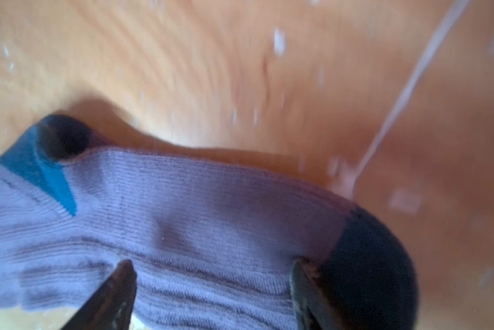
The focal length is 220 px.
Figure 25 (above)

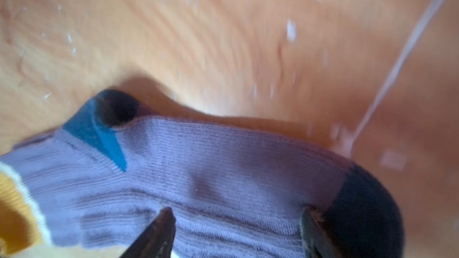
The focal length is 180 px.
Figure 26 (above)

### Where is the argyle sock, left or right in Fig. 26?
Left.

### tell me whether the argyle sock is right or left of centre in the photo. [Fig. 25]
Left.

